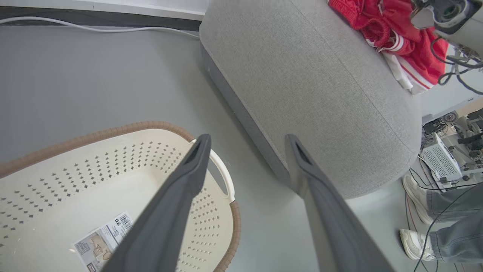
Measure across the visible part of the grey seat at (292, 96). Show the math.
Actual size ≈ 28.7 cm
Endpoints: (245, 128), (369, 46)
Size in the image = √((369 - 245)² + (128 - 46)²) = 149 px
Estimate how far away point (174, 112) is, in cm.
41.9
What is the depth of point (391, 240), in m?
0.625
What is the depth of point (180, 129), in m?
0.271
